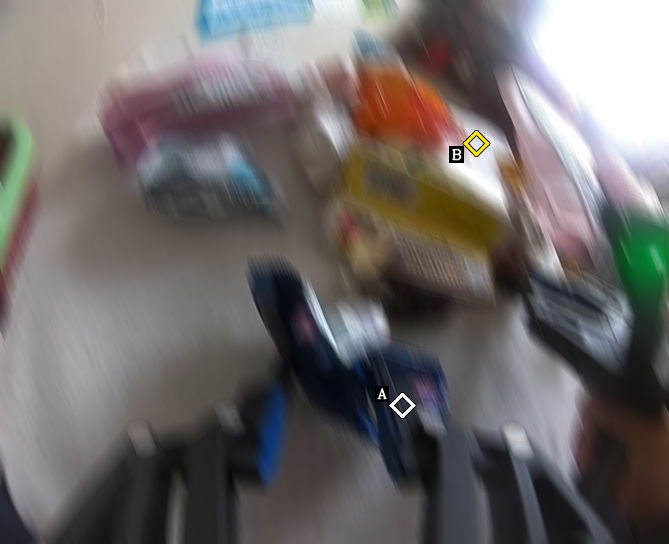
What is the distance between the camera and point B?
Depth: 35.4 centimeters.
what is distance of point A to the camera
Looks like 8.1 centimeters.
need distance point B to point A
It comes to 39.5 centimeters.
